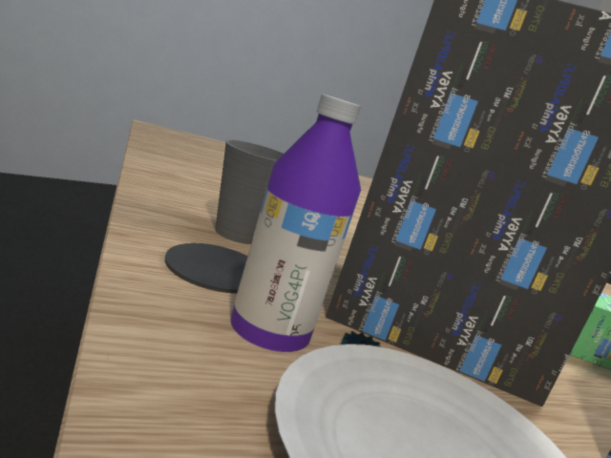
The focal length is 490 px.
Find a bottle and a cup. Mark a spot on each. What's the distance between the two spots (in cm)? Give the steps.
Bottle: at (300, 233), depth ≈ 34.3 cm
Cup: at (242, 188), depth ≈ 54.3 cm
Difference across the image ≈ 8.1 cm
Depth difference = 54.3 − 34.3 = 20.0 cm
Distance = √(difference across the image² + depth difference²) = √(8.1² + 20.0²) = 21.6 cm
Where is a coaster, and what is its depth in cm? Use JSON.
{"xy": [207, 265], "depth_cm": 47.2}
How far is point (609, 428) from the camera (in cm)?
41.0
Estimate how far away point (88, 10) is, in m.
2.24
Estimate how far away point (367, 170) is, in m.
3.65
